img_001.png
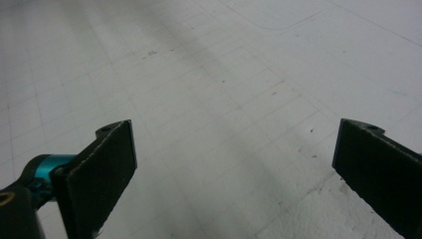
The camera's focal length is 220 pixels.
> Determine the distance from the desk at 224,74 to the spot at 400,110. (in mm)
137mm
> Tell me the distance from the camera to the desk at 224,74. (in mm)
192mm
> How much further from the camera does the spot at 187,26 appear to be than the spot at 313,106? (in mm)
71mm
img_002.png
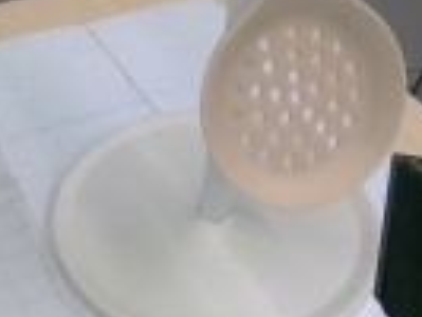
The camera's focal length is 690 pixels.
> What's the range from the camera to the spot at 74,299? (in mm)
400mm
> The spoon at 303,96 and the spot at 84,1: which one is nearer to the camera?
The spoon at 303,96
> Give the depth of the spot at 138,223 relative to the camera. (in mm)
437mm
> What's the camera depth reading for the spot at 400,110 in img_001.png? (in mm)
159mm
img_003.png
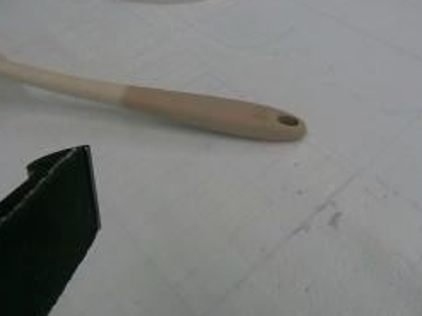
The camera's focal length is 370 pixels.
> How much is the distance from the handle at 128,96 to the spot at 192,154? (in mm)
55mm
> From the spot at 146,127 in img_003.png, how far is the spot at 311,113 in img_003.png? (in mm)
113mm
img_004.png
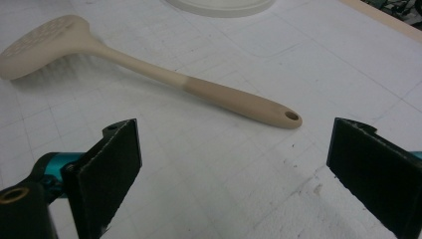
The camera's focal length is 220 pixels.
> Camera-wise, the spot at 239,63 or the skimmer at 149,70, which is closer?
The skimmer at 149,70
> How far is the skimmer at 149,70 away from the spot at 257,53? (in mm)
140mm
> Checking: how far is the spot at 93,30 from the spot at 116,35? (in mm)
32mm
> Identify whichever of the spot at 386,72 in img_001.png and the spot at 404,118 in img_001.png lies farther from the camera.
The spot at 386,72 in img_001.png
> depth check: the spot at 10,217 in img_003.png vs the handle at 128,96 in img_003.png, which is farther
The handle at 128,96 in img_003.png
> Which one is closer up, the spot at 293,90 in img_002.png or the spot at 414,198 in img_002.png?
The spot at 414,198 in img_002.png
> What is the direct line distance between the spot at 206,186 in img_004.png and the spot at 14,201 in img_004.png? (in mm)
133mm
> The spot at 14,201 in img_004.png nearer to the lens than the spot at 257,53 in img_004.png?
Yes
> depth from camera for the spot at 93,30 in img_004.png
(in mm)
285mm
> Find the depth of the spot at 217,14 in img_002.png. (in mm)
657mm
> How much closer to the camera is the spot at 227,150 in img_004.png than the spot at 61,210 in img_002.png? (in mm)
244mm
